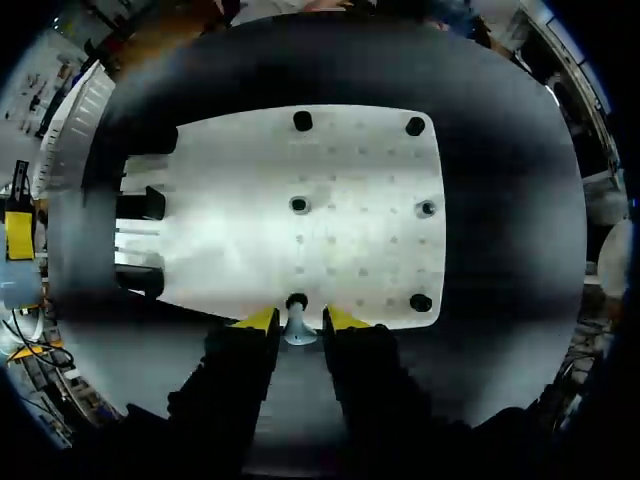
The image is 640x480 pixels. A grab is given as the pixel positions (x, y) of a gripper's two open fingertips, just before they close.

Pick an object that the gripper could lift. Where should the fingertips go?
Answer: [[155, 237], [182, 179]]

